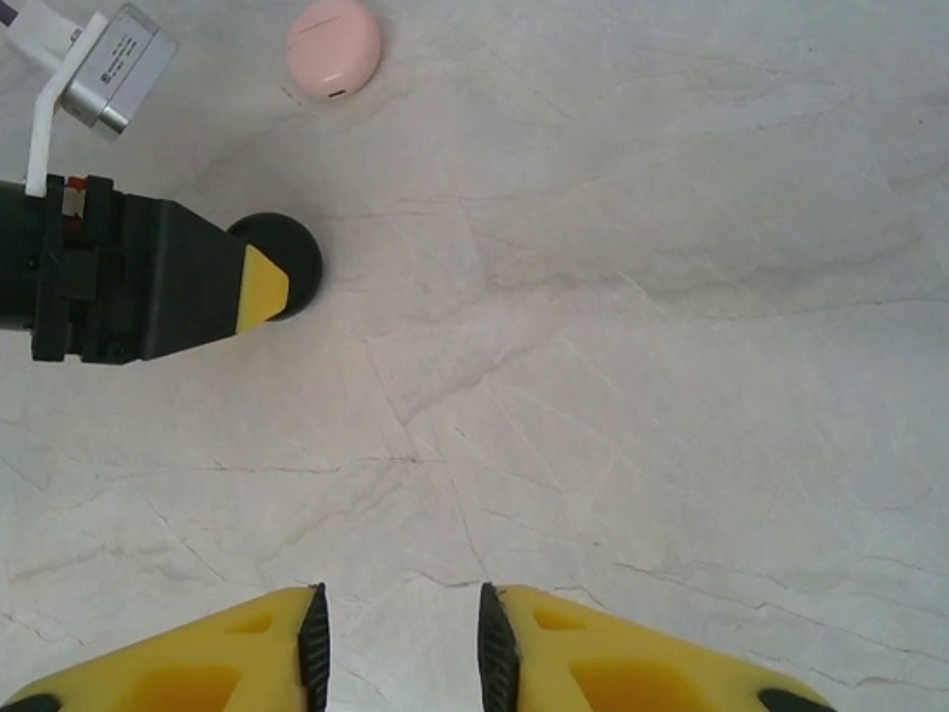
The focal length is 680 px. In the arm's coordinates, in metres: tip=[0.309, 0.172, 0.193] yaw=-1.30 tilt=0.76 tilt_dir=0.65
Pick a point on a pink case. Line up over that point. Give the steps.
Pink case: at (334, 45)
Spot straight below the gripper: (559, 560)
Gap right in the image ~ -0.087 m
Gap up in the image ~ 0.235 m
Image right, in the arm's axes = (cos(yaw), sin(yaw)) = (cos(-1.30), sin(-1.30)) = (0.267, -0.964)
Image up, in the arm's axes = (-sin(yaw), cos(yaw)) = (0.964, 0.267)
Move = gap right * image right + gap up * image up = -0.087 * (0.267, -0.964) + 0.235 * (0.964, 0.267) = (0.203, 0.147) m
New position = tip + move = (0.309, 0.172) + (0.203, 0.147) = (0.512, 0.319) m
Distance to move = sqrt(0.203**2 + 0.147**2) = 0.251 m
Lined up before the move (within 0.02 m)? 0.251 >= 0.02, so no
